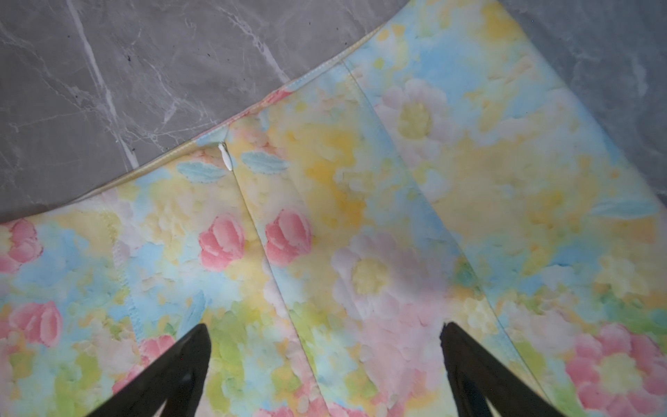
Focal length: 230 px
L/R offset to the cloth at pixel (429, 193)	3 inches right
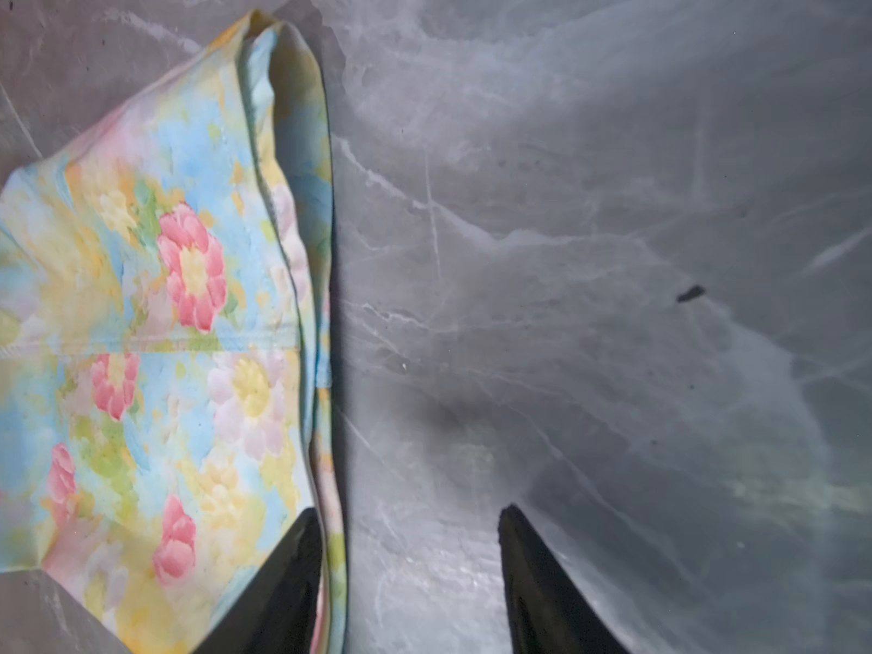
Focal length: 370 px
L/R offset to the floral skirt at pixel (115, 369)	7 inches left
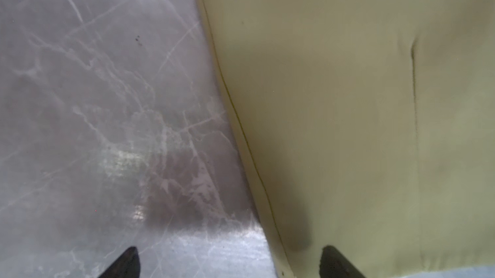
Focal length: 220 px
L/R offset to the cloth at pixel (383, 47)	3 inches right
